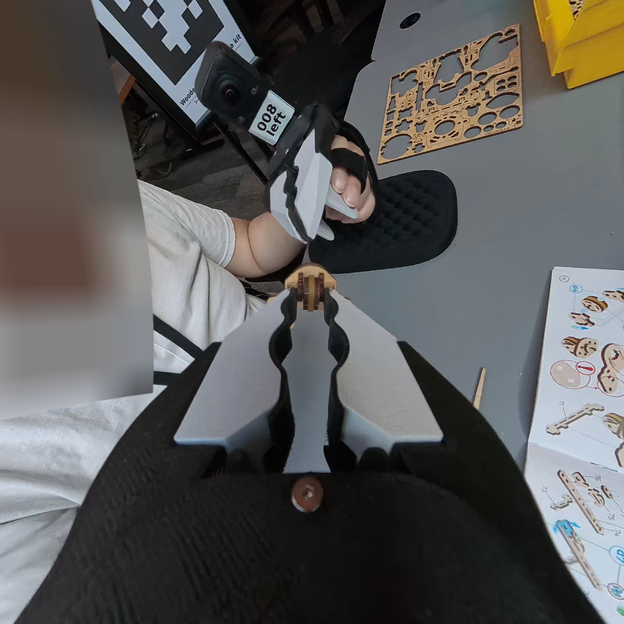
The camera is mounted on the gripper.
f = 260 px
The spot at (531, 146) or the spot at (587, 201): which one is nearer the camera? Tell me briefly.
the spot at (587, 201)
what is distance of the spot at (394, 3) to the camera
Roughly is fine. Answer in a sentence.
The camera is 52cm from the spot at (394, 3).
Is the spot at (41, 427) nearer to the camera than the spot at (533, 45), or the other way round? Answer in a sentence.
The spot at (41, 427) is in front.
